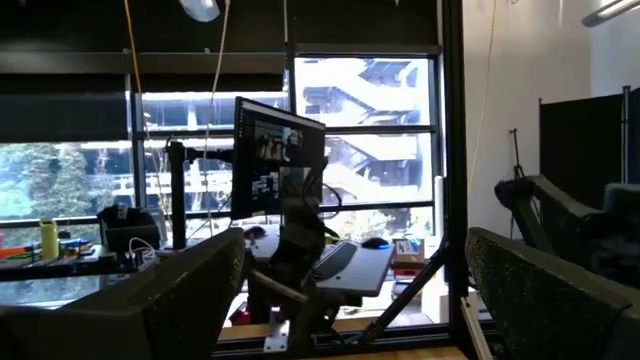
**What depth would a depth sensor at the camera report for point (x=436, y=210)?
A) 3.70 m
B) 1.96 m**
A

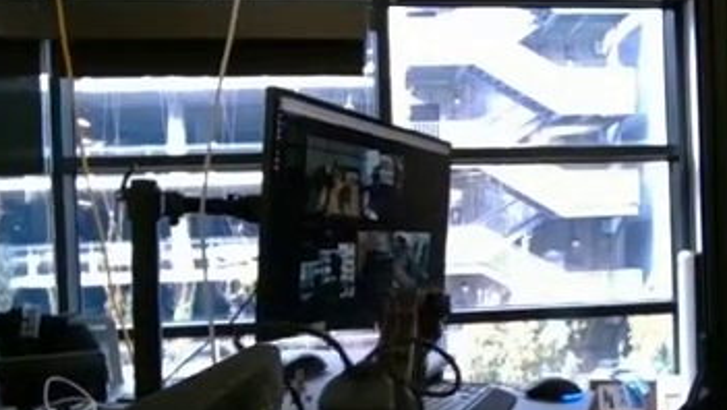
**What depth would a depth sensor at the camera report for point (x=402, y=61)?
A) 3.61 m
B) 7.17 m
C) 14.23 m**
A

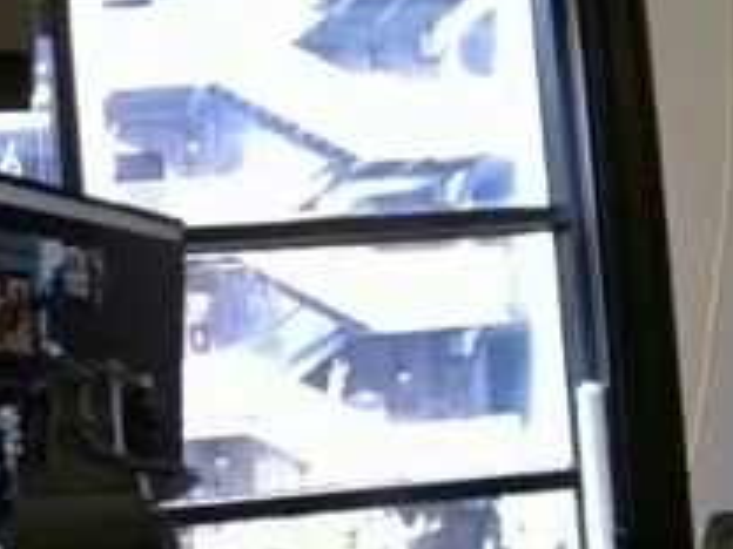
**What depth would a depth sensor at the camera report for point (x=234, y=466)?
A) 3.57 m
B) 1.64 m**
A

